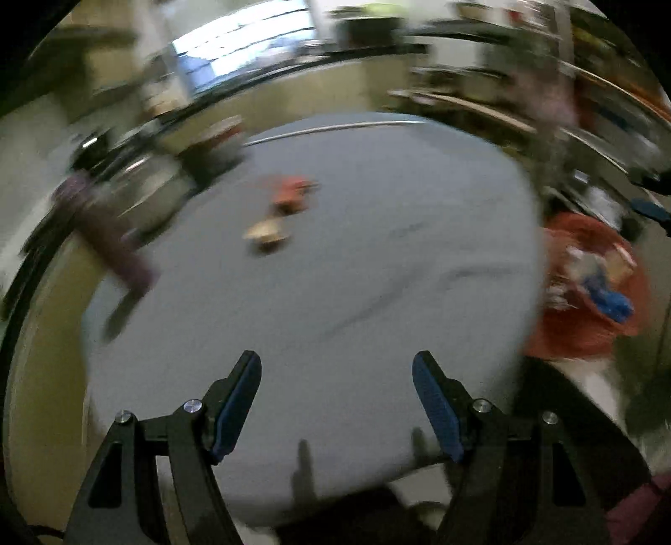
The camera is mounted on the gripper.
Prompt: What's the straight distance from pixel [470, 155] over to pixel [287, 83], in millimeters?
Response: 1371 mm

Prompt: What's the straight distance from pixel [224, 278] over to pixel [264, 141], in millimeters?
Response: 504 mm

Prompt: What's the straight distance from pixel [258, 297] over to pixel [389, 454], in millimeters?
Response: 199 mm

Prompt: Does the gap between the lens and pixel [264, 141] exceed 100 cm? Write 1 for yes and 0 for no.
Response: 0

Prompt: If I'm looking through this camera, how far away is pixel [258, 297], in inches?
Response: 10.5 in

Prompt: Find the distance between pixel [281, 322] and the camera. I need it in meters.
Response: 0.241 m

